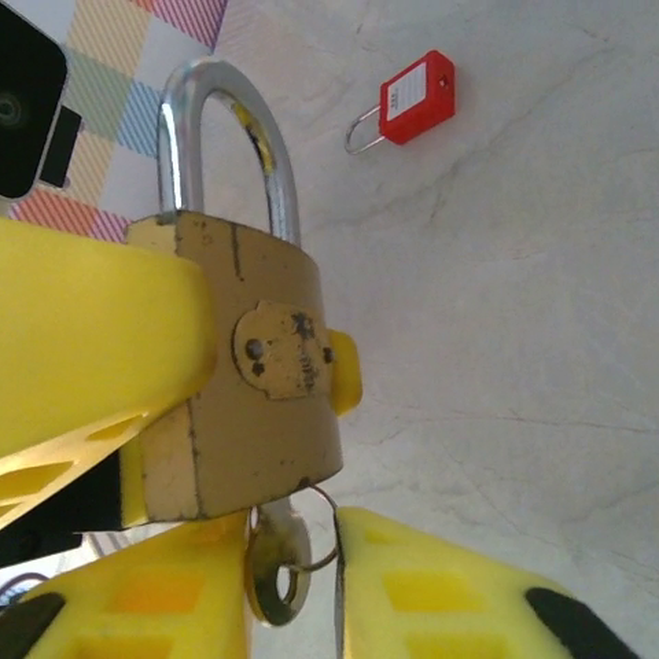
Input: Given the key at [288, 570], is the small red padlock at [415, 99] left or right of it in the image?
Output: Right.
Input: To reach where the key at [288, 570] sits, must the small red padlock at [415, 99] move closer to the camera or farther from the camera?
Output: Closer.
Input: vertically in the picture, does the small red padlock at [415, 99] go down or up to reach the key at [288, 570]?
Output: Down.
